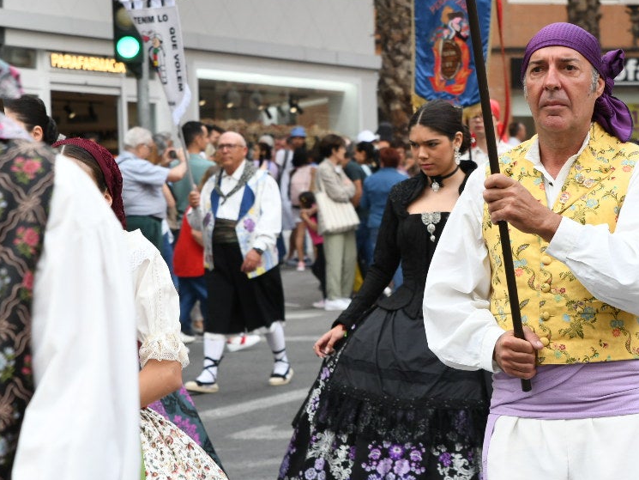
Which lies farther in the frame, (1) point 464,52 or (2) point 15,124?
(1) point 464,52

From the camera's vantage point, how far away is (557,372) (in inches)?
153

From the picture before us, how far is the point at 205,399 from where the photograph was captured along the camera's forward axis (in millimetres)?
11102

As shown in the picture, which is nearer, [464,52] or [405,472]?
[405,472]

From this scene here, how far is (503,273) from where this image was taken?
4.00 metres

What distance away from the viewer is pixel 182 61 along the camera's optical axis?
566 inches

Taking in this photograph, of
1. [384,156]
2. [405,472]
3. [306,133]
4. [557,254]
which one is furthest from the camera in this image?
[306,133]

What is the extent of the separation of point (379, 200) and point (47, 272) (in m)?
13.8

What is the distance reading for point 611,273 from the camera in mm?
3671

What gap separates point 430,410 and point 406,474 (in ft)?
0.84

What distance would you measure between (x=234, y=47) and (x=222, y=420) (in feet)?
44.6

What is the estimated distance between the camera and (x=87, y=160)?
4255mm

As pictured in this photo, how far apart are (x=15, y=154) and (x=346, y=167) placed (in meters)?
16.8

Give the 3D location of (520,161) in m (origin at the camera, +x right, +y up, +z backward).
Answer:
(0.53, 0.21, -4.12)

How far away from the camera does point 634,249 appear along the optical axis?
3746 millimetres

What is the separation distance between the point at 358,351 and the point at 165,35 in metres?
8.72

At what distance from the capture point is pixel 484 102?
3.68 metres

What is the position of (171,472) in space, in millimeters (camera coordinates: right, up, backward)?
(-380, -602, -4070)

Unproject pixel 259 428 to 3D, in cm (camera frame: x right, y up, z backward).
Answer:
(-37, -117, -970)

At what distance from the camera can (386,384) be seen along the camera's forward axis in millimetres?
5948

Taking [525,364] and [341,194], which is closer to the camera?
[525,364]

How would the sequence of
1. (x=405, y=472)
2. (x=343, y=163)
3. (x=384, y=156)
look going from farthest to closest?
(x=343, y=163) → (x=384, y=156) → (x=405, y=472)

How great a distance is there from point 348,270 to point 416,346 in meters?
12.2
